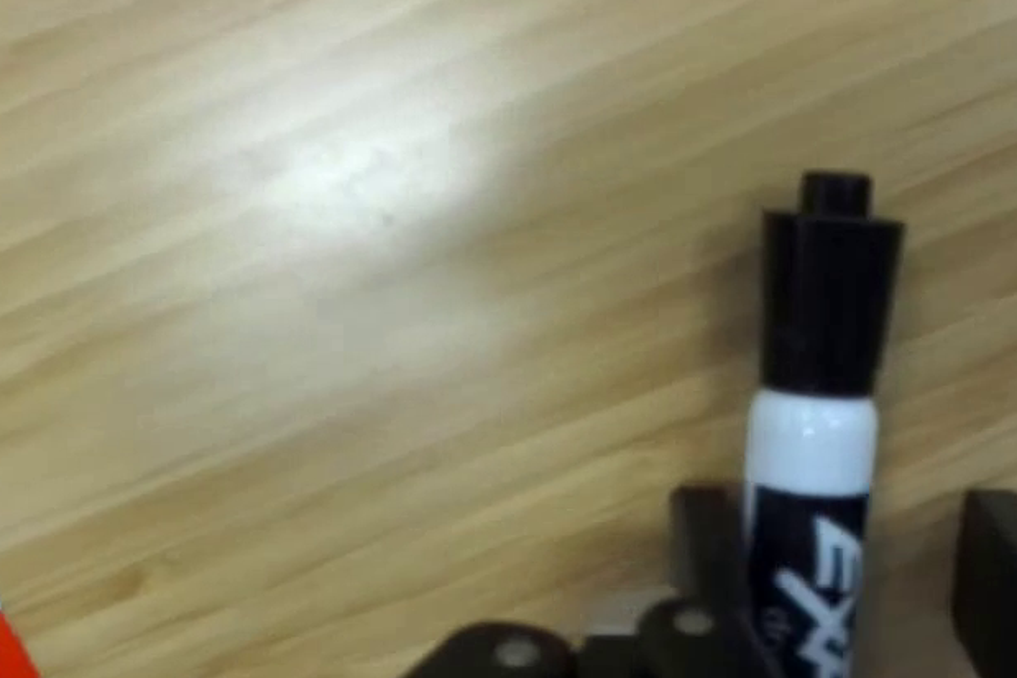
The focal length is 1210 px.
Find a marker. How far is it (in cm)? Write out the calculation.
Location: (833, 250)
Edge pixels: (748, 437), (874, 452)
Apparent size = sqrt((874 - 748)^2 + (452 - 437)^2) = 127 px
Real size ≈ 1.6 cm
Depth = focal length * real size / apparent size = 1210 * 1.6 / 127 = 15.2 cm
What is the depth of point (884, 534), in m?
0.170
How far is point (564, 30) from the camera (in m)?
0.156
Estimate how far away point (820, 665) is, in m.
0.154
